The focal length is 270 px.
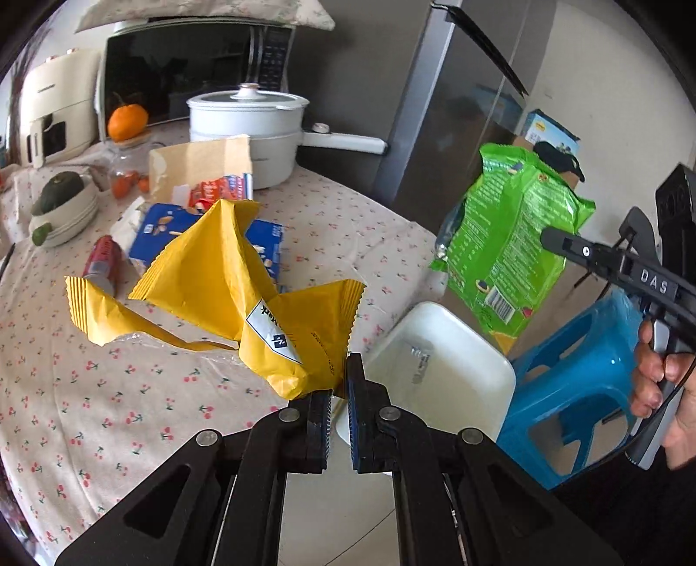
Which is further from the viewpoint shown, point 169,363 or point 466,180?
point 466,180

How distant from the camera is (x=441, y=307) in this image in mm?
434

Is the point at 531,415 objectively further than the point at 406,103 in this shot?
No

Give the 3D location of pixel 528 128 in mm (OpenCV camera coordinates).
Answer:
(850, -745, 804)

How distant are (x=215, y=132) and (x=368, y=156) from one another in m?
0.407

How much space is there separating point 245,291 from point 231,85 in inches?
26.40

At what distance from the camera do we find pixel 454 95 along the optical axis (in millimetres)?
490

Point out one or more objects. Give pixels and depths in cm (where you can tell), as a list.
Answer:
- blue stool [579,362]
- crumpled yellow wrapper [244,296]: 8.5 cm

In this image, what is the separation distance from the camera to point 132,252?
0.228 meters

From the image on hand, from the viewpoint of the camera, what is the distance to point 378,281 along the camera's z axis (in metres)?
0.368

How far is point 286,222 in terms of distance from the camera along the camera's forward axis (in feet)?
1.391

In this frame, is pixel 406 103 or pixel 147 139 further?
pixel 406 103

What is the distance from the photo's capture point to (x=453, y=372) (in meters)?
0.448

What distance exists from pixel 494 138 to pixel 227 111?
1.011 m

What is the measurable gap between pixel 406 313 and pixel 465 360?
171 mm

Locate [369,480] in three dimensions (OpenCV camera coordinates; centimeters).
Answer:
(5.9, 37.2, 43.8)

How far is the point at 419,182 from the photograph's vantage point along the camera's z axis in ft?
2.193

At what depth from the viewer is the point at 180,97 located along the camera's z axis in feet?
1.292
